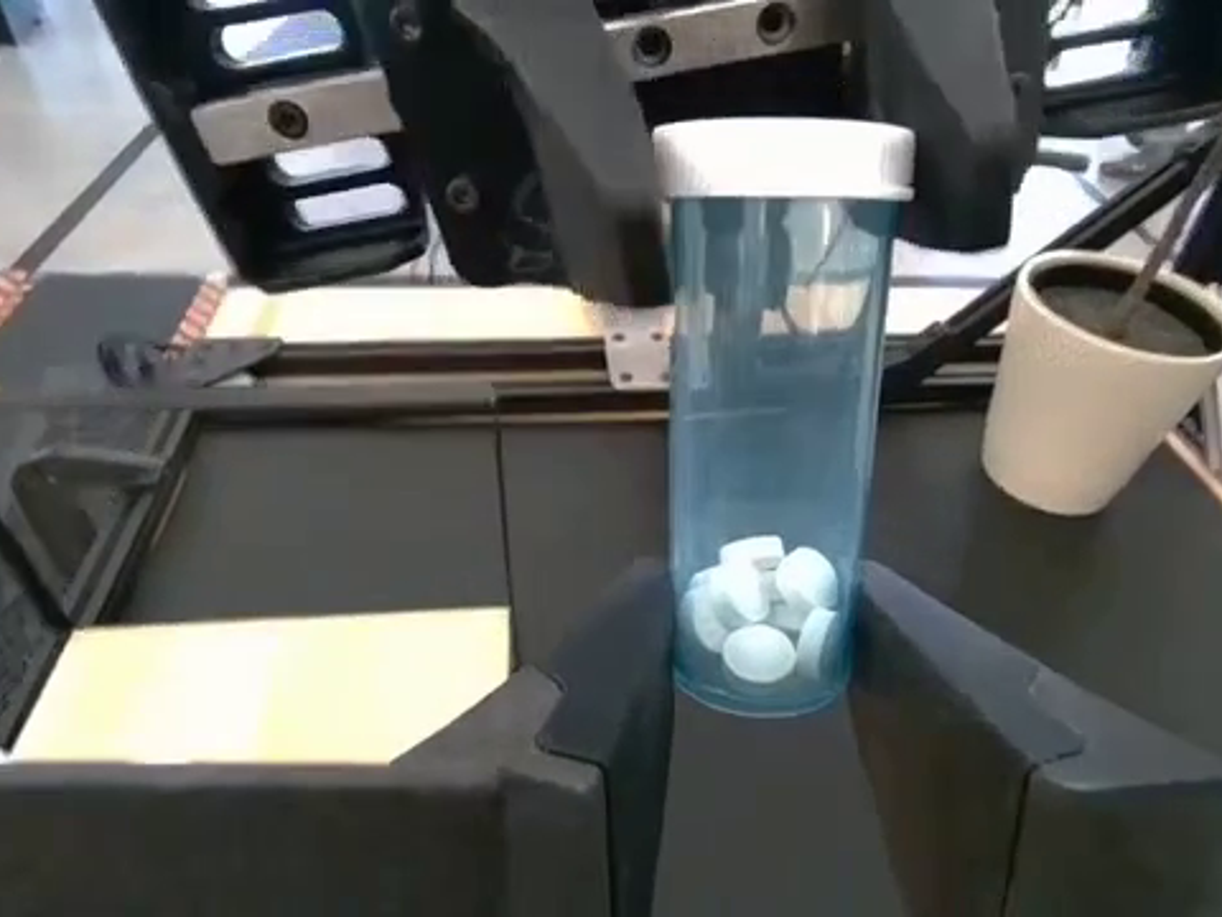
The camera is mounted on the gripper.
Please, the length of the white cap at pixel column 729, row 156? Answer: 1.0 inches.
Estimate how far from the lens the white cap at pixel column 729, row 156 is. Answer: 3.1 inches.
